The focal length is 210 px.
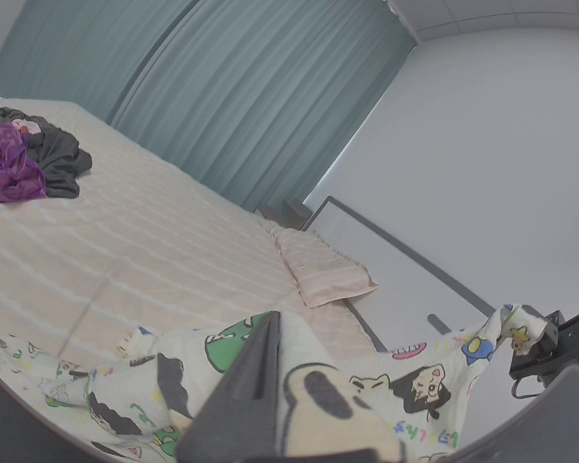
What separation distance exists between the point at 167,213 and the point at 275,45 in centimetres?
151.3

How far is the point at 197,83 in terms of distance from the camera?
121.9 centimetres

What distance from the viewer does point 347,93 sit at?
1.628 m

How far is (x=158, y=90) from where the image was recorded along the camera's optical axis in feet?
3.743

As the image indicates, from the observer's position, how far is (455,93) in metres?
1.050

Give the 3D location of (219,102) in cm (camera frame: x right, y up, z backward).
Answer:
(-52.5, 95.7, -134.3)

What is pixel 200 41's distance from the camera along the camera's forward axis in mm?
1068

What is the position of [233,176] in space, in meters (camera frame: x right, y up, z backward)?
(-0.462, 0.447, -1.654)

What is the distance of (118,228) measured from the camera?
0.460 meters

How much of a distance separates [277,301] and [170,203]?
571mm

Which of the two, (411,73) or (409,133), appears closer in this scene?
(409,133)

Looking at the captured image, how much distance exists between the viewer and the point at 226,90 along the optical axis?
1319 mm

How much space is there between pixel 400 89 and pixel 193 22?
1.831 m

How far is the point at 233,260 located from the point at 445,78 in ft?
6.453

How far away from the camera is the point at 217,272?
2.085 ft

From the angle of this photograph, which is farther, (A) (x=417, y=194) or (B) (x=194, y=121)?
(B) (x=194, y=121)

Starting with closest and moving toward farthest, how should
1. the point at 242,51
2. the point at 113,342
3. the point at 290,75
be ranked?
the point at 113,342, the point at 242,51, the point at 290,75

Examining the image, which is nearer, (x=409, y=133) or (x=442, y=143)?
(x=442, y=143)

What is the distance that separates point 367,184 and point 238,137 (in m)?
1.046

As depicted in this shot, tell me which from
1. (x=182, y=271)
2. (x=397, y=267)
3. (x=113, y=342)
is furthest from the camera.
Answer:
(x=397, y=267)

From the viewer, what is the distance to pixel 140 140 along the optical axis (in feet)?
4.136

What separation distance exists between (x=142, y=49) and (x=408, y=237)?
6.940 feet

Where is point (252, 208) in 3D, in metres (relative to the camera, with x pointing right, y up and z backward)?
(-0.338, 0.203, -1.876)
